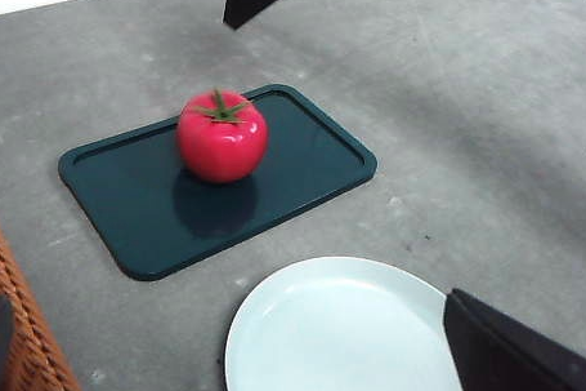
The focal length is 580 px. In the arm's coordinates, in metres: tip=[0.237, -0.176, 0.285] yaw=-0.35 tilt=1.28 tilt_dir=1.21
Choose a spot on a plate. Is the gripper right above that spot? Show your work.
Plate: at (340, 373)
Spot straight below the gripper: below the image
Error right in the image ≈ 0.086 m
Error up in the image ≈ 0.155 m
Image right, in the arm's axes = (cos(yaw), sin(yaw)) = (cos(-0.35), sin(-0.35)) = (0.939, -0.343)
Image up, in the arm's axes = (-sin(yaw), cos(yaw)) = (0.343, 0.939)
Move = error right × image right + error up × image up = 0.086 × (0.939, -0.343) + 0.155 × (0.343, 0.939) = (0.134, 0.116) m
New position = tip + move = (0.237, -0.176) + (0.134, 0.116) = (0.371, -0.060) m
Distance to move = √(0.134² + 0.116²) = 0.177 m
Lined up (within 0.02 m)? 0.177 ≥ 0.02, so no
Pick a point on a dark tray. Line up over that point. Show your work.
Dark tray: at (162, 220)
Spot straight below the gripper: below the image
Error right in the image ≈ -0.046 m
Error up in the image ≈ 0.284 m
Image right, in the arm's axes = (cos(yaw), sin(yaw)) = (cos(-0.35), sin(-0.35)) = (0.939, -0.343)
Image up, in the arm's axes = (-sin(yaw), cos(yaw)) = (0.343, 0.939)
Move = error right × image right + error up × image up = -0.046 × (0.939, -0.343) + 0.284 × (0.343, 0.939) = (0.054, 0.282) m
New position = tip + move = (0.237, -0.176) + (0.054, 0.282) = (0.291, 0.106) m
Distance to move = √(0.054² + 0.282²) = 0.287 m
Lined up already (within 0.02 m)? 0.287 ≥ 0.02, so no
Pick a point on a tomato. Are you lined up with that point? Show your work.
Tomato: at (219, 132)
Spot straight below the gripper: below the image
Error right in the image ≈ -0.002 m
Error up in the image ≈ 0.329 m
Image right, in the arm's axes = (cos(yaw), sin(yaw)) = (cos(-0.35), sin(-0.35)) = (0.939, -0.343)
Image up, in the arm's axes = (-sin(yaw), cos(yaw)) = (0.343, 0.939)
Move = error right × image right + error up × image up = -0.002 × (0.939, -0.343) + 0.329 × (0.343, 0.939) = (0.111, 0.310) m
New position = tip + move = (0.237, -0.176) + (0.111, 0.310) = (0.348, 0.134) m
Distance to move = √(0.111² + 0.310²) = 0.329 m
Lined up (within 0.02 m)? 0.329 ≥ 0.02, so no
